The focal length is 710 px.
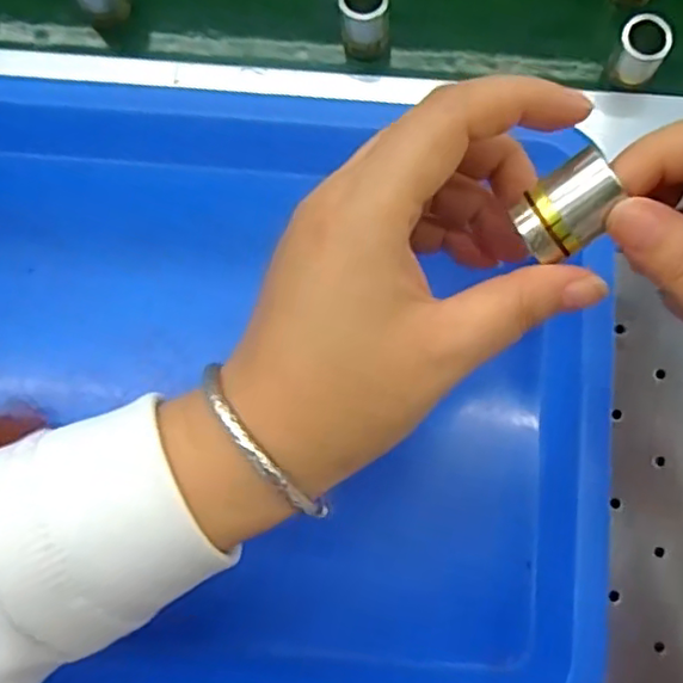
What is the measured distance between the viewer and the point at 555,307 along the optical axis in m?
0.196

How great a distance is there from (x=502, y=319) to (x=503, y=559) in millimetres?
154

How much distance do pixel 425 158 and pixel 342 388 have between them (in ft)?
0.207

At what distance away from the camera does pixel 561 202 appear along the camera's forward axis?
0.630ft

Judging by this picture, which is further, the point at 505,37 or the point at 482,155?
the point at 505,37

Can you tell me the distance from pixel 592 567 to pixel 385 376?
0.144 meters

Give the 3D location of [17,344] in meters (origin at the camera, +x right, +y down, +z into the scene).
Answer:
(-0.157, 0.002, 0.371)

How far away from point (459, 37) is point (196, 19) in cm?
13.3

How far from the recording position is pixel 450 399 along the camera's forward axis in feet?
1.094

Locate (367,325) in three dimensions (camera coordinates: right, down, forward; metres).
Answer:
(0.007, -0.004, 0.186)

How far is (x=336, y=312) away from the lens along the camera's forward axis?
0.186m

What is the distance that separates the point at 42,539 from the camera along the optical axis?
0.625 feet

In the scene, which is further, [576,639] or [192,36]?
[192,36]

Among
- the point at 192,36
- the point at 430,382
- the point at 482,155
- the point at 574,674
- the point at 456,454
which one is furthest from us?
the point at 192,36

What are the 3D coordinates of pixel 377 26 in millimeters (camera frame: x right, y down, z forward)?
(19, -152, 351)

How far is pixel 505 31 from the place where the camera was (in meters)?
0.357

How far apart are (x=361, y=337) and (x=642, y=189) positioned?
87mm

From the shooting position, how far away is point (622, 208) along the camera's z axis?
186 mm

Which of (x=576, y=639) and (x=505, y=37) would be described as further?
(x=505, y=37)

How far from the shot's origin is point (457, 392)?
33.2 centimetres

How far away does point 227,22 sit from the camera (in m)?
0.374

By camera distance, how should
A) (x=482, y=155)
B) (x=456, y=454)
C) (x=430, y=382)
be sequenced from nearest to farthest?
(x=430, y=382)
(x=482, y=155)
(x=456, y=454)
